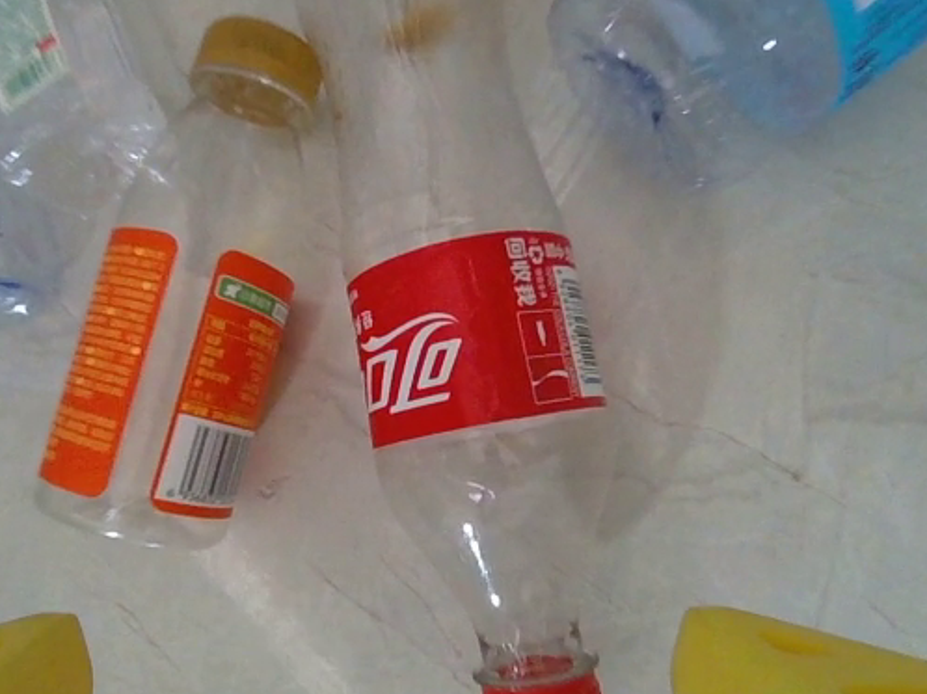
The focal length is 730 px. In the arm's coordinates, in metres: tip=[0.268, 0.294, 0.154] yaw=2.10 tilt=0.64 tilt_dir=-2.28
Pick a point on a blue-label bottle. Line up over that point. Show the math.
Blue-label bottle: at (747, 12)
Spot straight below the gripper: (468, 563)
Gap right in the picture ≈ 0.069 m
Gap up in the picture ≈ 0.123 m
Picture right, in the arm's axes = (cos(yaw), sin(yaw)) = (cos(2.10), sin(2.10)) = (-0.505, 0.863)
Picture up, in the arm's axes = (-sin(yaw), cos(yaw)) = (-0.863, -0.505)
Move = gap right × picture right + gap up × picture up = 0.069 × (-0.505, 0.863) + 0.123 × (-0.863, -0.505) = (-0.141, -0.003) m
Target = tip + move = (0.268, 0.294) + (-0.141, -0.003) = (0.127, 0.291) m
Length of the move = √((-0.141)² + (-0.003)²) = 0.141 m
Lined up to begin with (within 0.02 m)? 0.141 ≥ 0.02, so no
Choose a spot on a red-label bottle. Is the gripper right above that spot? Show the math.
Red-label bottle: at (471, 373)
Spot straight below the gripper: (468, 563)
Gap right in the picture ≈ 0.005 m
Gap up in the picture ≈ 0.046 m
Picture right, in the arm's axes = (cos(yaw), sin(yaw)) = (cos(2.10), sin(2.10)) = (-0.505, 0.863)
Picture up, in the arm's axes = (-sin(yaw), cos(yaw)) = (-0.863, -0.505)
Move = gap right × picture right + gap up × picture up = 0.005 × (-0.505, 0.863) + 0.046 × (-0.863, -0.505) = (-0.042, -0.019) m
Target = tip + move = (0.268, 0.294) + (-0.042, -0.019) = (0.226, 0.275) m
Length of the move = √((-0.042)² + (-0.019)²) = 0.046 m
Lined up (within 0.02 m)? 0.046 ≥ 0.02, so no
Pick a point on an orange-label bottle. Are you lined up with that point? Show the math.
Orange-label bottle: at (172, 373)
Spot straight below the gripper: (468, 563)
Gap right in the picture ≈ -0.077 m
Gap up in the picture ≈ 0.051 m
Picture right, in the arm's axes = (cos(yaw), sin(yaw)) = (cos(2.10), sin(2.10)) = (-0.505, 0.863)
Picture up, in the arm's axes = (-sin(yaw), cos(yaw)) = (-0.863, -0.505)
Move = gap right × picture right + gap up × picture up = -0.077 × (-0.505, 0.863) + 0.051 × (-0.863, -0.505) = (-0.005, -0.092) m
Target = tip + move = (0.268, 0.294) + (-0.005, -0.092) = (0.263, 0.202) m
Length of the move = √((-0.005)² + (-0.092)²) = 0.092 m
Lined up (within 0.02 m)? 0.092 ≥ 0.02, so no
